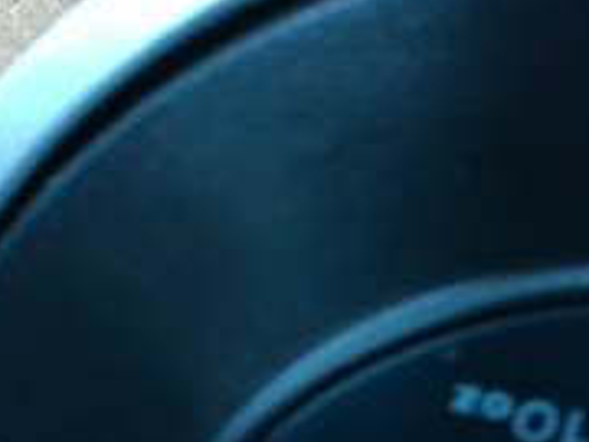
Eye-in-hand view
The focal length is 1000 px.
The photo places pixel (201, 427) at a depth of 66 mm.
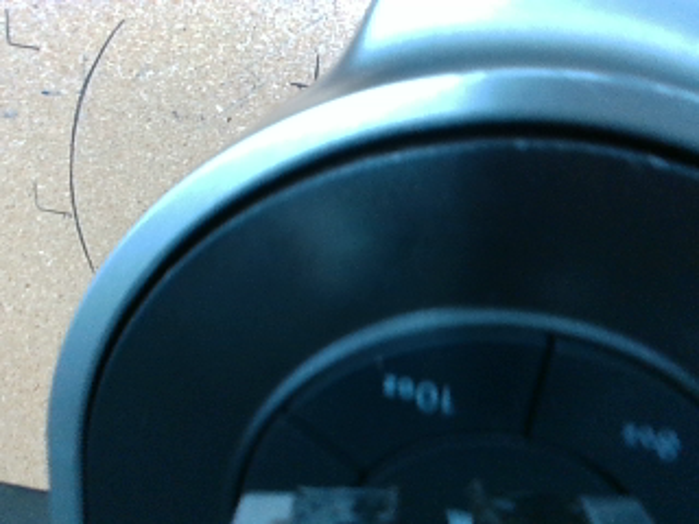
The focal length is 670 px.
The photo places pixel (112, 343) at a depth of 82 mm.
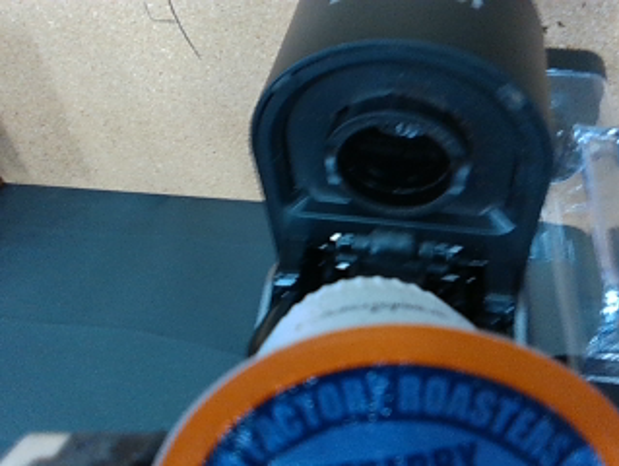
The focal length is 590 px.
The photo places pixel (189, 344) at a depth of 580 mm.
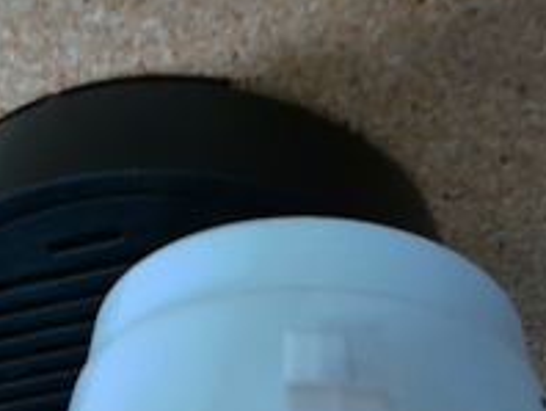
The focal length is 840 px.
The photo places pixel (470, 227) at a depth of 184 mm.
